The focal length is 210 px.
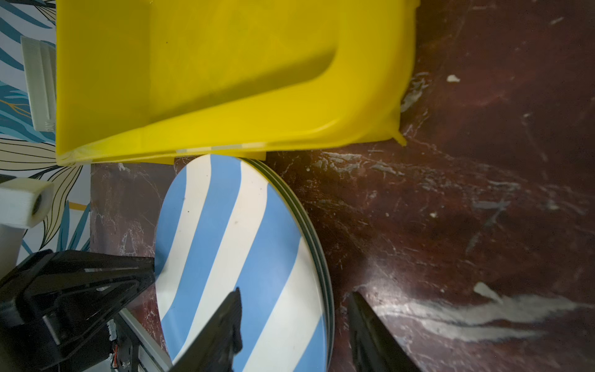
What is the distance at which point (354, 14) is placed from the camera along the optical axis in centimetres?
4.2

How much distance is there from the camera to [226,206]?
6.44 inches

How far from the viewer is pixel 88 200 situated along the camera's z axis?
59.5cm

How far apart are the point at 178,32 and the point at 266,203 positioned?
0.255 meters

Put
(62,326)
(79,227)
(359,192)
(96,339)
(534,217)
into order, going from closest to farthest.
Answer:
(534,217), (359,192), (62,326), (96,339), (79,227)

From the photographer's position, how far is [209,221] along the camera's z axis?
0.178m

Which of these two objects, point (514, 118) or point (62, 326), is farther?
point (62, 326)

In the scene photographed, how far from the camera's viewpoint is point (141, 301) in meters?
0.347

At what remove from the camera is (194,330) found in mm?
191

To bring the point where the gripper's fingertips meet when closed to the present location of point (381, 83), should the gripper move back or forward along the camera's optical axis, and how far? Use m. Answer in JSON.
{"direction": "back", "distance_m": 0.052}

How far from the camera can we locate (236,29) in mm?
197

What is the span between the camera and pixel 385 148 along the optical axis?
0.128m

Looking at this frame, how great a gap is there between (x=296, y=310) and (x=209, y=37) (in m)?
0.250

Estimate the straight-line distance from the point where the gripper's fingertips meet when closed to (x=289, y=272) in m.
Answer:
0.030

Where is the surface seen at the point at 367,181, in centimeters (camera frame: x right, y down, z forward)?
(4.9, 0.0, 13.5)

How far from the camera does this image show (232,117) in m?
0.062

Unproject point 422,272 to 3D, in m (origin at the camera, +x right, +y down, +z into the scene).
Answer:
(0.073, 0.047, 0.117)

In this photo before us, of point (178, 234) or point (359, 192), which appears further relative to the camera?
point (178, 234)

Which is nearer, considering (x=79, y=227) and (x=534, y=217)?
(x=534, y=217)

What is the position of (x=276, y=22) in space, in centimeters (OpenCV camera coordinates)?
(-1.3, -12.2, 17.1)

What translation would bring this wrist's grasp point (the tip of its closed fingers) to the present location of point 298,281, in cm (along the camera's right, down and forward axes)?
(0.5, 0.3, 2.5)

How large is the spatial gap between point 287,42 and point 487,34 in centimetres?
12.2

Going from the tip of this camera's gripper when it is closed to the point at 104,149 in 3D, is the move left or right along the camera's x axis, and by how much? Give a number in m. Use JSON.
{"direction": "left", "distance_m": 0.119}

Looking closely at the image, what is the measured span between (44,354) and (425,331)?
276 mm

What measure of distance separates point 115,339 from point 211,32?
504 mm

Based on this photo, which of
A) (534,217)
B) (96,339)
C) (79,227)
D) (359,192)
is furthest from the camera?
(79,227)
